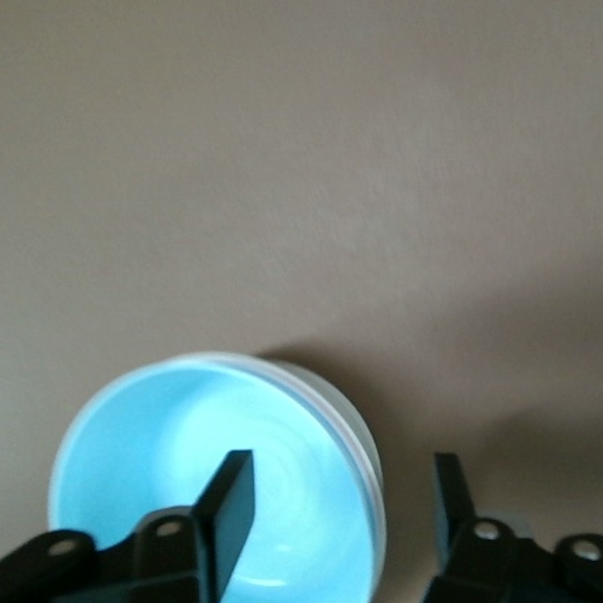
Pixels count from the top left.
Measure how far the small round white plastic bowl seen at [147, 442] is from the gripper's fingertips.
(a) 143 millimeters
(b) 205 millimeters
(c) 100 millimeters
(d) 293 millimeters
c
